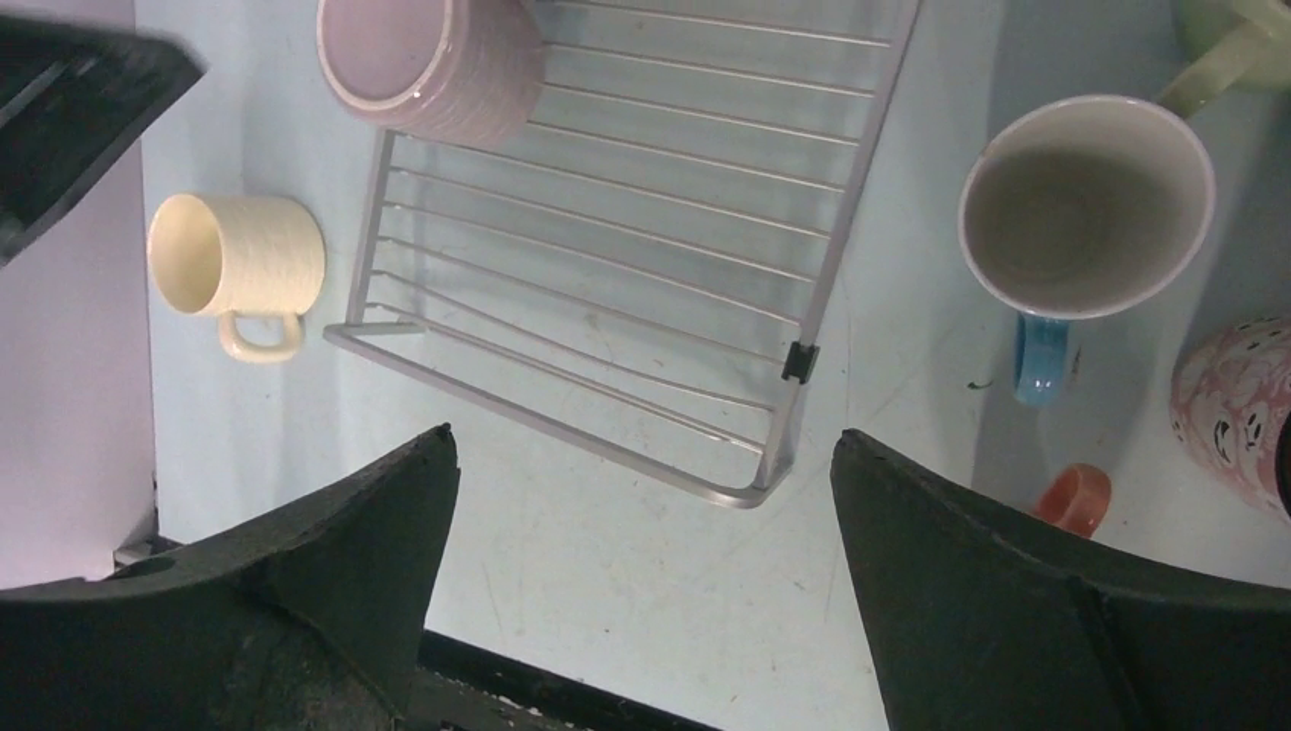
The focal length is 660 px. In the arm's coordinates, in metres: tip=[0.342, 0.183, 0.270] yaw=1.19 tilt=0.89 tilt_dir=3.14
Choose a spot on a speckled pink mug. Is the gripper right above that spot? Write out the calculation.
Speckled pink mug: at (1230, 395)
Where the gripper would land: (809, 369)
Gap right in the picture: about 0.164 m
Gap up in the picture: about -0.004 m
Picture right, in the arm's axes = (cos(yaw), sin(yaw)) = (cos(1.19), sin(1.19)) = (0.372, 0.928)
Picture up, in the arm's axes = (-sin(yaw), cos(yaw)) = (-0.928, 0.372)
Move = gap right * picture right + gap up * picture up = 0.164 * (0.372, 0.928) + (-0.004) * (-0.928, 0.372) = (0.065, 0.151) m
Goal = tip + move = (0.342, 0.183) + (0.065, 0.151) = (0.407, 0.334) m
Distance to move = sqrt(0.065^2 + 0.151^2) = 0.164 m
Lined up (within 0.02 m)? 0.164 >= 0.02, so no
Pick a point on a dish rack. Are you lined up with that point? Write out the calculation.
Dish rack: at (599, 267)
Where the gripper would land: (809, 369)
Gap right in the picture: about -0.153 m
Gap up in the picture: about 0.057 m
Picture right, in the arm's axes = (cos(yaw), sin(yaw)) = (cos(1.19), sin(1.19)) = (0.372, 0.928)
Picture up, in the arm's axes = (-sin(yaw), cos(yaw)) = (-0.928, 0.372)
Move = gap right * picture right + gap up * picture up = -0.153 * (0.372, 0.928) + 0.057 * (-0.928, 0.372) = (-0.110, -0.121) m
Goal = tip + move = (0.342, 0.183) + (-0.110, -0.121) = (0.232, 0.062) m
Distance to move = sqrt((-0.110)^2 + (-0.121)^2) = 0.164 m
Lined up (within 0.02 m)? 0.164 >= 0.02, so no
